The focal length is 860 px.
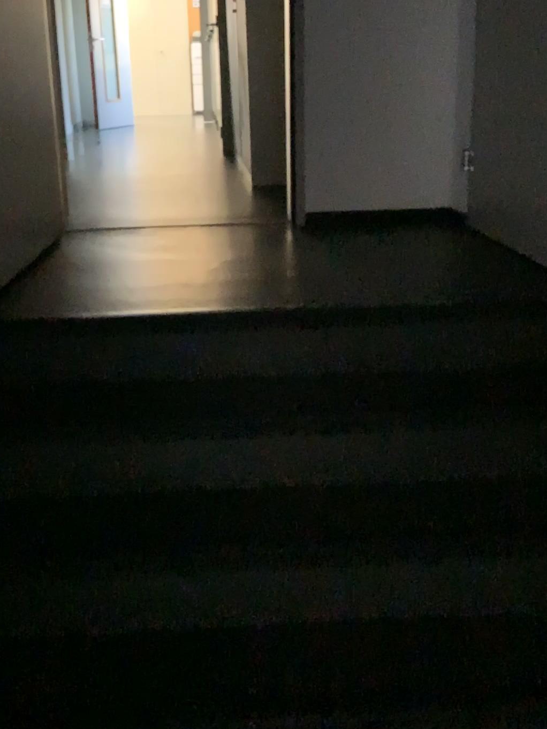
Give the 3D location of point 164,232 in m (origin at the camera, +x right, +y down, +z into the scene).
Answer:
(-0.41, -0.50, 3.19)

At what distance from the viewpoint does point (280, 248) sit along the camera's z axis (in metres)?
2.89

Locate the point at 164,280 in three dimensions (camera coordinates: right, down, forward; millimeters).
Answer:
(-318, -245, 2485)

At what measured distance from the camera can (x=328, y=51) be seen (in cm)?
311

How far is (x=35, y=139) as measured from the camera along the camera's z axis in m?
2.56

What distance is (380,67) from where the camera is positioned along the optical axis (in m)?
3.16

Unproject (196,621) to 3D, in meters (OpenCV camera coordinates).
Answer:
(-0.16, 0.52, 1.78)

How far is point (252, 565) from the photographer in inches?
69.0

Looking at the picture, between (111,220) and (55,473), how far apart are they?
5.47ft

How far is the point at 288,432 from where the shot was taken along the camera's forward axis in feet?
6.55

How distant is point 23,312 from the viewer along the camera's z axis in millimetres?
2186

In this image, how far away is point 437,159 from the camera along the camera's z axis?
3293 mm

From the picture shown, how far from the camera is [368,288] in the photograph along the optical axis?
2.37 meters
